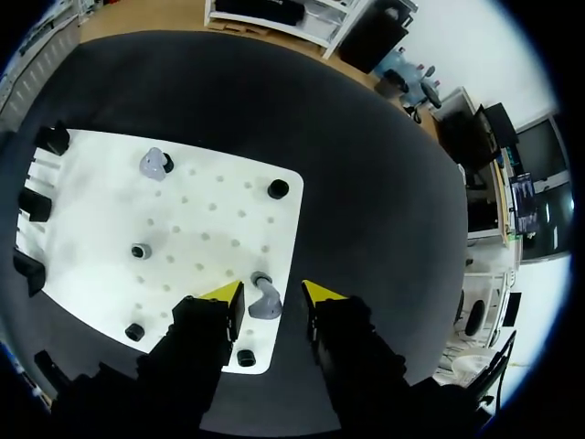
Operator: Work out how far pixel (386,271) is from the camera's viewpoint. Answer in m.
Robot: Judging by eye, pixel (386,271) is 0.162 m from the camera.
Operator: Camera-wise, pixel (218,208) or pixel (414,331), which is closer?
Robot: In the depth comparison of pixel (218,208) and pixel (414,331), the closer one is pixel (218,208).
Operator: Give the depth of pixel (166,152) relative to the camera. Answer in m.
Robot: In camera coordinates, pixel (166,152) has a depth of 0.118 m.
